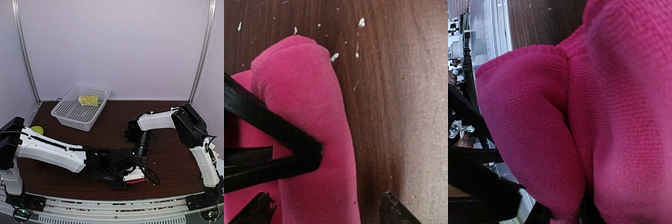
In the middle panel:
Measured along the approach axis, the fingertips are short of the hot-pink towel located at <310, 130> by 2.7 cm.
To point right at the hot-pink towel located at <310, 130>, I need to shift 0.7 cm left and 2.9 cm up.
